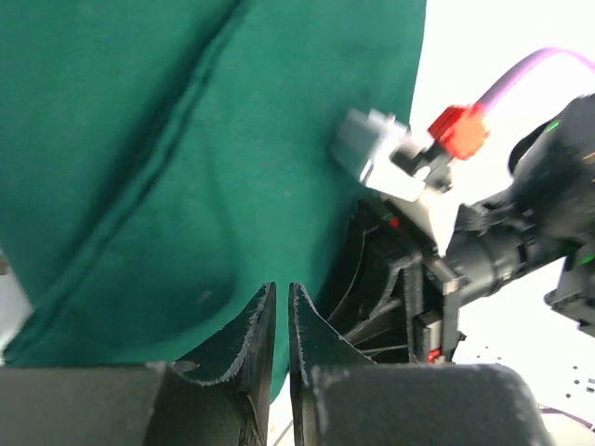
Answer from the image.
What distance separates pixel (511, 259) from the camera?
about 213 millimeters
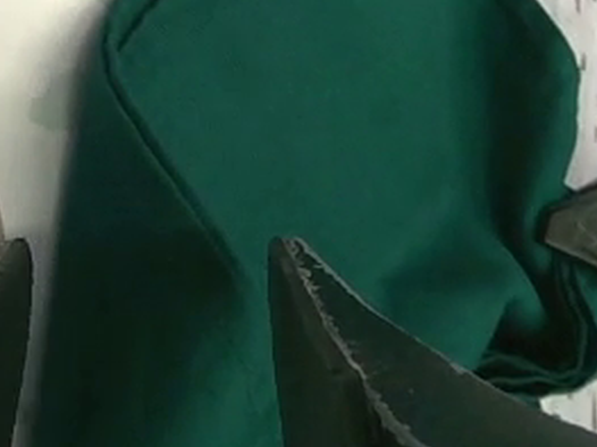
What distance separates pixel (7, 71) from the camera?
about 154 millimeters
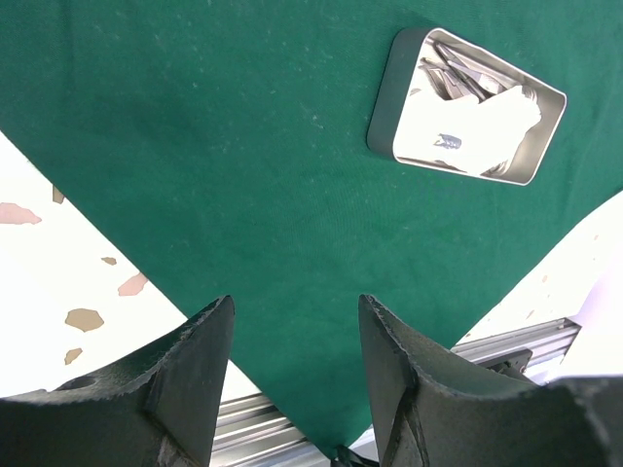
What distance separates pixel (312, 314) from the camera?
about 326 millimeters
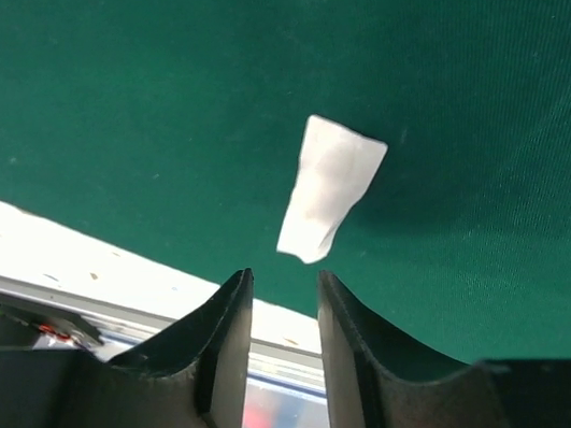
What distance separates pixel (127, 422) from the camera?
about 44 millimeters
